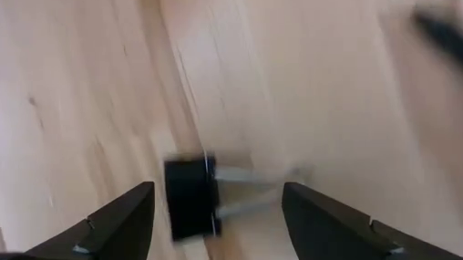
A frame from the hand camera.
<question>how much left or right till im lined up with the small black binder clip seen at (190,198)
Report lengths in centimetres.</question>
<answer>About 1.4 cm left.</answer>
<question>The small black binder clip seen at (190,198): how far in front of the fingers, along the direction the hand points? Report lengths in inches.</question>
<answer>Estimated 0.5 in.</answer>
